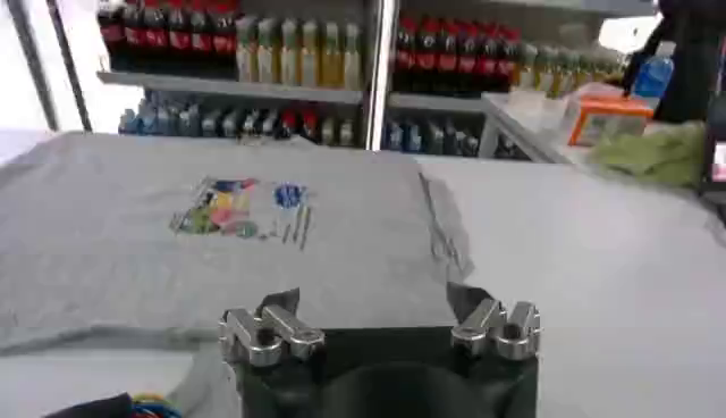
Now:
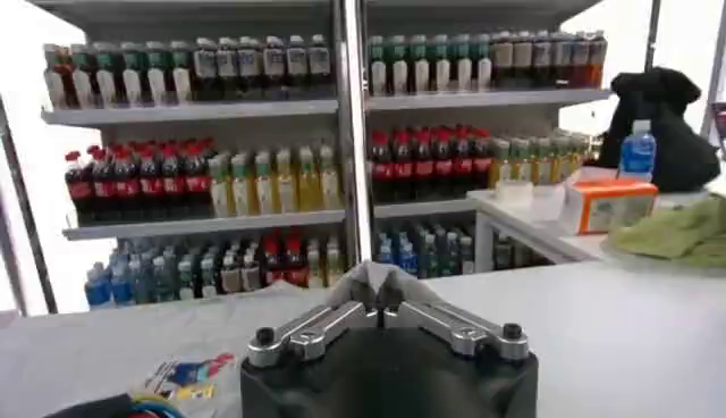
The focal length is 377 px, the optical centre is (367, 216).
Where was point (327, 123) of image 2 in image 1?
[357, 1]
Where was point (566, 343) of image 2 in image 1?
[516, 212]
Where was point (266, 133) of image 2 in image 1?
[295, 3]
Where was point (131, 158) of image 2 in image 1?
[160, 7]
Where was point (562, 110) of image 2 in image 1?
[605, 23]
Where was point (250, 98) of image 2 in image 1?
out of view
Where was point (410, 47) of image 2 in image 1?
out of view
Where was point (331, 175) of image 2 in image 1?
[354, 55]
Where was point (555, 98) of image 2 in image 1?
[598, 6]
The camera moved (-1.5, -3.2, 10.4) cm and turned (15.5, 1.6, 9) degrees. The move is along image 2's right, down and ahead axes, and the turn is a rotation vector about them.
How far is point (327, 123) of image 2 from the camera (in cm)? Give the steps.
Same point in image 1: (357, 1)
Lens distortion: small
With the camera's turn undone = (357, 1) rotated by (-15.5, -1.6, -9) degrees = (325, 124)
Parallax in x = 325 - 327 = -2 px, too small to triangulate
Estimated depth: about 156.7 cm
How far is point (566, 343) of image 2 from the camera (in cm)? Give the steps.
Same point in image 1: (516, 212)
Lens distortion: small
With the camera's turn undone = (516, 212) rotated by (-15.5, -1.6, -9) degrees = (513, 292)
Parallax in x = 513 - 566 = -53 px
Pixels from centre = 513 - 367 = 146 px
Depth = (focal length * move right - pixels from centre * move ahead) / parallax = (377 * (-1.5) - 146 * 10.4) / (-53) = (-565.5 - 1518.4) / (-53) = -2083.9 / (-53) = 39.3 cm
